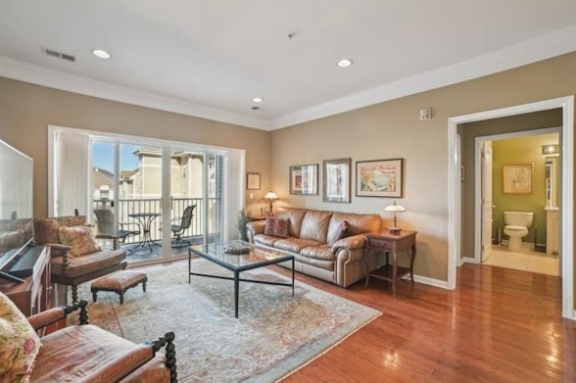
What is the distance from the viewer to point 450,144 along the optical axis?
3.59m

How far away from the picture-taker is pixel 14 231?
2.09 m

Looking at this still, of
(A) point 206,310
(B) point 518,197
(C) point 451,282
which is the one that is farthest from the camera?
(B) point 518,197

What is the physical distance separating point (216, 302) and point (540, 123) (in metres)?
5.35

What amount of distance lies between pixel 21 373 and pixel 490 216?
683 cm

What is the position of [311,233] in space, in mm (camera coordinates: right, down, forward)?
(402, 746, 4726)

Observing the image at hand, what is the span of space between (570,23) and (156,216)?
22.0ft

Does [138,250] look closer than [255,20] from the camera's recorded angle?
No

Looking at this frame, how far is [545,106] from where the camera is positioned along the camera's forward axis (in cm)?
290

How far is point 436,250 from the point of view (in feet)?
12.2

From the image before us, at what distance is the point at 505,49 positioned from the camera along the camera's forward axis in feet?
10.0

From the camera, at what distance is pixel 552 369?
6.50ft

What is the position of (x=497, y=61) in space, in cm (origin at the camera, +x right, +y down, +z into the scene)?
(242, -151, 316)

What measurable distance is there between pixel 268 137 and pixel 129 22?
391cm

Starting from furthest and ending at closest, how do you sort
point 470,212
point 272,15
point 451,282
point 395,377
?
point 470,212 → point 451,282 → point 272,15 → point 395,377

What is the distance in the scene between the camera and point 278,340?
234 centimetres

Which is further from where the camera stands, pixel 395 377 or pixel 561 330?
pixel 561 330

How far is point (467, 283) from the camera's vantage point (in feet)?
12.6

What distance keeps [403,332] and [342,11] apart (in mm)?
2983

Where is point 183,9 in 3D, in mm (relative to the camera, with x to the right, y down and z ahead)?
(-914, -1591, 2368)

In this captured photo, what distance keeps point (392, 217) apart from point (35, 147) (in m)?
5.10

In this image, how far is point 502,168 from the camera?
6402mm
